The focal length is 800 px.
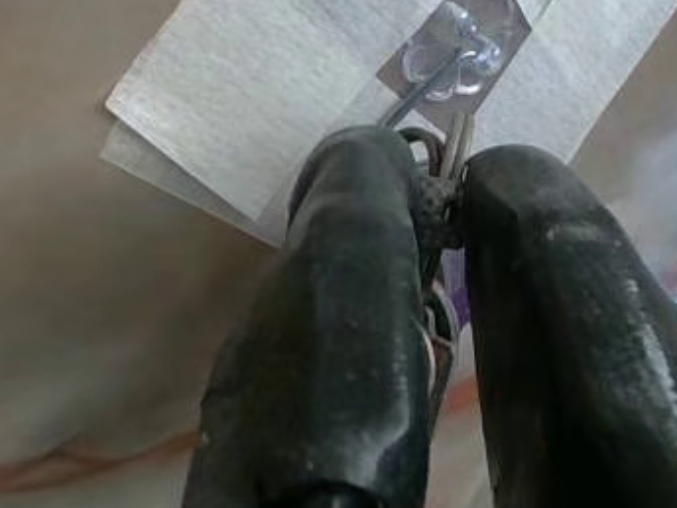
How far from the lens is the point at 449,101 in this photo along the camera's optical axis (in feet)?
0.45

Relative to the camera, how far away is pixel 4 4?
0.09 m

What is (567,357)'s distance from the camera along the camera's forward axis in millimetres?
63

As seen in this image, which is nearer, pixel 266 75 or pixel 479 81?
pixel 266 75

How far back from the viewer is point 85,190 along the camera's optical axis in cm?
11.3

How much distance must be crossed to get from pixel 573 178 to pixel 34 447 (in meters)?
0.10

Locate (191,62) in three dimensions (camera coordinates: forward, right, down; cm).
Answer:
(11.0, -2.1, -2.7)

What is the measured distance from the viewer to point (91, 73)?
0.10 meters

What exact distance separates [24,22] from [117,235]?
0.116ft

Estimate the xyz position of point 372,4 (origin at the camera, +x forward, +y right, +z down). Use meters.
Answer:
(0.120, 0.005, -0.039)

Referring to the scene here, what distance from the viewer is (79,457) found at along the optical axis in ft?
0.47

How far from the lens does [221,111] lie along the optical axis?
0.12 metres

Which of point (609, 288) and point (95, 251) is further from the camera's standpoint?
point (95, 251)

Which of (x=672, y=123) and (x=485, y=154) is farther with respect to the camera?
(x=672, y=123)

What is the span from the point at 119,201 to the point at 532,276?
69 mm

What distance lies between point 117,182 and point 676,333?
7.9 centimetres

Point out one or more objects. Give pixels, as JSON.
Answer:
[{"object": "thin metal key ring", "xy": [437, 164]}, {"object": "clear hook", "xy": [467, 54]}]

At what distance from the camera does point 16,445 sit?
0.444ft
